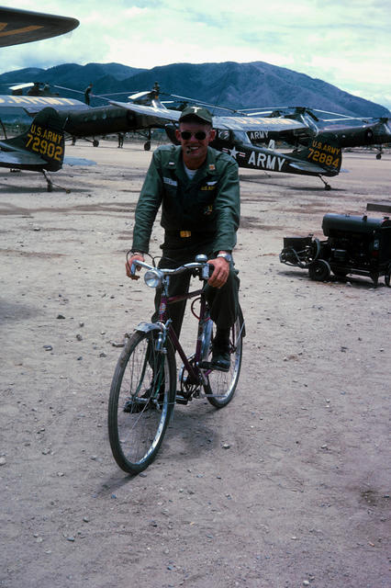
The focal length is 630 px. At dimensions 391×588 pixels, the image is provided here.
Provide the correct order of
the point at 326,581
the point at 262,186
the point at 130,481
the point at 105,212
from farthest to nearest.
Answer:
the point at 262,186, the point at 105,212, the point at 130,481, the point at 326,581

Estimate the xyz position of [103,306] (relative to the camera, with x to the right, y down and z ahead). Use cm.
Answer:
(-117, 16, 809)

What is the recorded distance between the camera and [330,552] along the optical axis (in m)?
3.39

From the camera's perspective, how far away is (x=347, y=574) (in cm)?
321

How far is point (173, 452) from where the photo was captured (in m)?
4.45

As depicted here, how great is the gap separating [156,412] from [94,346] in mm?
2327

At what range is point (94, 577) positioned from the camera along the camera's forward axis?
3080 mm

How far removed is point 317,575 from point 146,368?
169cm

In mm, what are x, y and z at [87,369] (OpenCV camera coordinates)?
(-1007, 707, 5930)

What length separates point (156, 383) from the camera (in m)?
4.34

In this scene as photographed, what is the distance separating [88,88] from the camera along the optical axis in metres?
47.7

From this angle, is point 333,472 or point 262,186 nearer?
point 333,472

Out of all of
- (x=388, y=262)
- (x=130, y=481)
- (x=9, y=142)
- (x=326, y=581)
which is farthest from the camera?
(x=9, y=142)

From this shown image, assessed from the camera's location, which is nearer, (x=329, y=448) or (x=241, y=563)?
(x=241, y=563)

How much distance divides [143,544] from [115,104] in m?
24.3

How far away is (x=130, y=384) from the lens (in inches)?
164

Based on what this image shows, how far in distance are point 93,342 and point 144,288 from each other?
97.7 inches

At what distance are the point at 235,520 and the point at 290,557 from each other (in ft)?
1.39

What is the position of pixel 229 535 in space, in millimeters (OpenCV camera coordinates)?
(189, 1326, 3494)

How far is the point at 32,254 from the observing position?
36.5ft

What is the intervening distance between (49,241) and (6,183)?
453 inches

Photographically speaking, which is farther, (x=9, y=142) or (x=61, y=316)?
(x=9, y=142)

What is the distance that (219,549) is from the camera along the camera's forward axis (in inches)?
132
